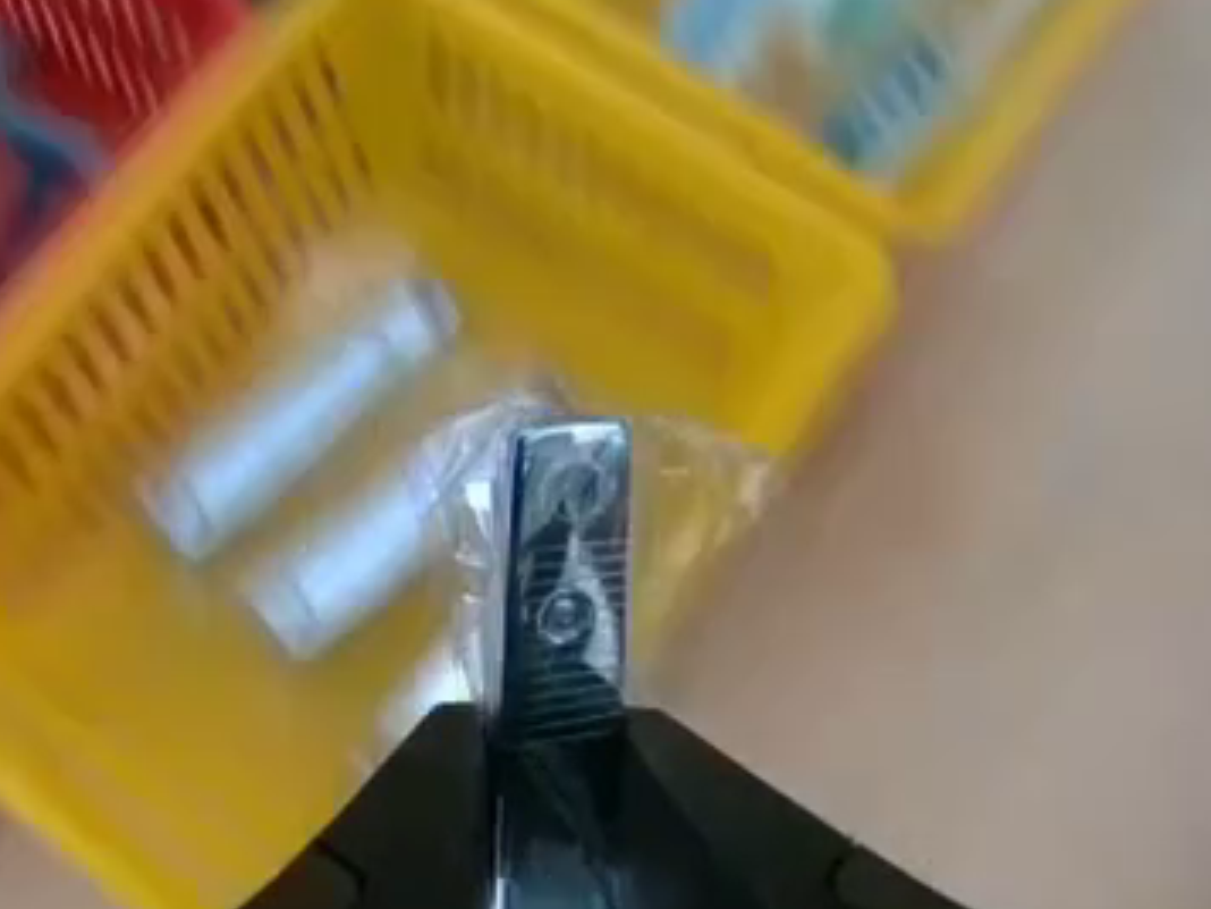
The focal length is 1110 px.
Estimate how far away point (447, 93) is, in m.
0.21
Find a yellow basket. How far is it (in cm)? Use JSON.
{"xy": [392, 110], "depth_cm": 22.4}
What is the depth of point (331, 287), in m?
0.23
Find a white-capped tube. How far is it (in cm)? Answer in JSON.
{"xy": [263, 444], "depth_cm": 22.2}
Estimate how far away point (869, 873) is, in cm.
7.0
